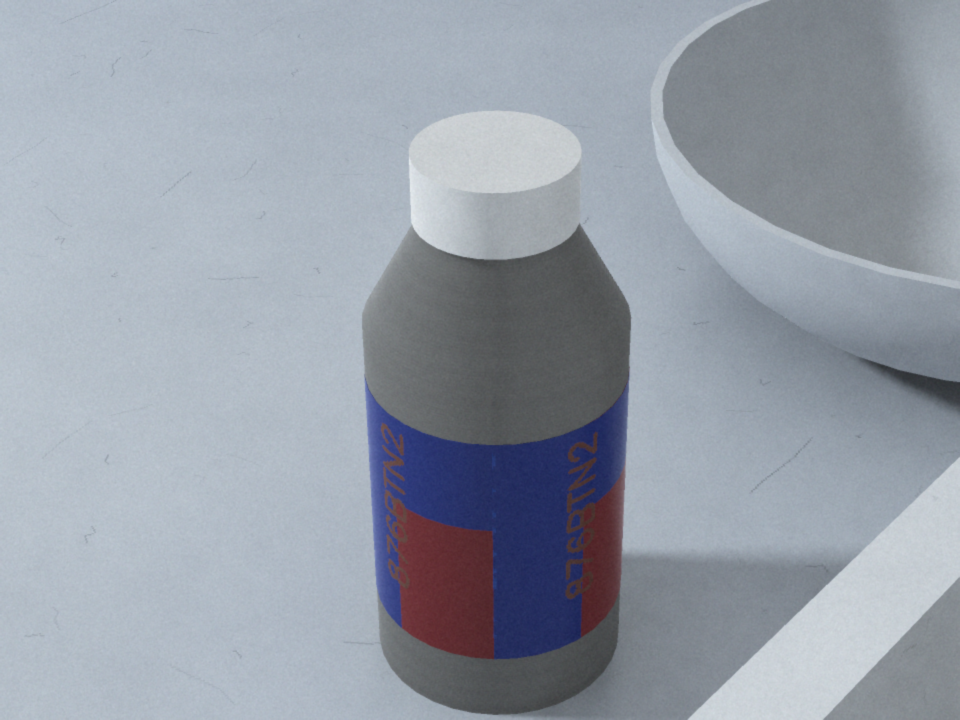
How far does the camera sit from the bottle at (497, 423) (cm)? Answer in JSON.
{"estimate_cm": 32.8}

please estimate depth for the point at (428, 261)
[cm] Answer in JSON.
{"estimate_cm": 32.7}

i need the depth for the point at (704, 255)
[cm] Answer in JSON.
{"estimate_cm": 51.0}

From this vantage point, how far off is the point at (261, 65) (cm)? Answer in JSON.
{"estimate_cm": 61.0}

What's the depth of the point at (905, 274) in this frame (cm)? Answer in JSON.
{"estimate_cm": 40.2}

Compared with the point at (289, 79), is the point at (81, 269) closer to the camera? Answer in JSON.
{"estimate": true}

